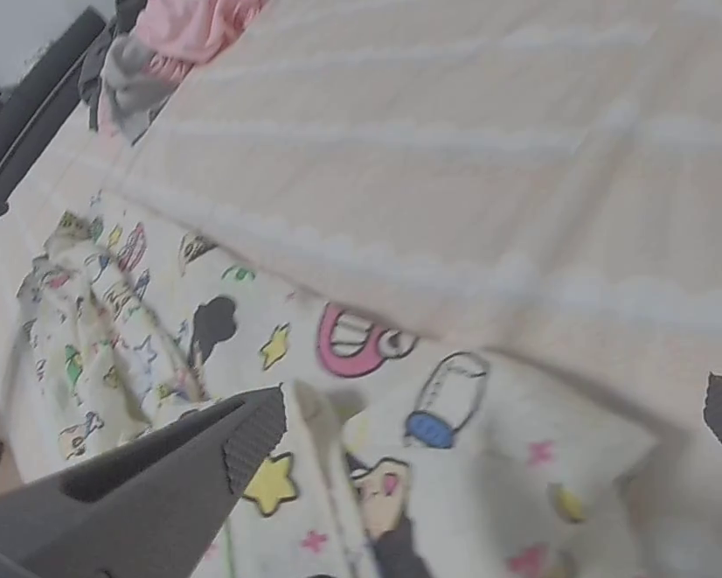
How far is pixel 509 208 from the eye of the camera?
0.626ft

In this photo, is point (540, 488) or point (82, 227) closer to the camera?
point (540, 488)

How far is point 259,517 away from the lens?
164 millimetres

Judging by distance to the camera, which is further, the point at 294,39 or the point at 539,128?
the point at 294,39

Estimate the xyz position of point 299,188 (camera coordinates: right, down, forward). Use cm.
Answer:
(-4.1, -6.3, 29.3)

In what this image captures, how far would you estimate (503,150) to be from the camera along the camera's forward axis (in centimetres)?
20.5

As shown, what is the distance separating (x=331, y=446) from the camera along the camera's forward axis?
0.168 meters

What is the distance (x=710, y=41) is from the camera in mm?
146

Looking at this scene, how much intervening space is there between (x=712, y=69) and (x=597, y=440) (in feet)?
0.544

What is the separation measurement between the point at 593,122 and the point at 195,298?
9.63 inches

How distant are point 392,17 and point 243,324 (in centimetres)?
26.4

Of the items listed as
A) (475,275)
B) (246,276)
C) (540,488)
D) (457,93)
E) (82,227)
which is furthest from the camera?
(82,227)

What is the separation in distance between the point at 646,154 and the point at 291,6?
486mm

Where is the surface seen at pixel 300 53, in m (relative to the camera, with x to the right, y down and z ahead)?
(-0.066, -0.214, 0.394)

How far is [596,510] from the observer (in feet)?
0.401

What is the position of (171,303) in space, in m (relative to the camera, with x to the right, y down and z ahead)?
(-0.130, 0.014, 0.318)

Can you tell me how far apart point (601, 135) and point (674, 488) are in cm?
14.3

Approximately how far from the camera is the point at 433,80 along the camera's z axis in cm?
26.2

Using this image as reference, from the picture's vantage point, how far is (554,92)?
0.199 metres

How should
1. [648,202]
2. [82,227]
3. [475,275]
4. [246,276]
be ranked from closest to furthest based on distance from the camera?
[648,202]
[475,275]
[246,276]
[82,227]

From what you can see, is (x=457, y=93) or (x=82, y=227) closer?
(x=457, y=93)

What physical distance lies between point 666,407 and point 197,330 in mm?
237

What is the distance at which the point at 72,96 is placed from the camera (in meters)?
2.104
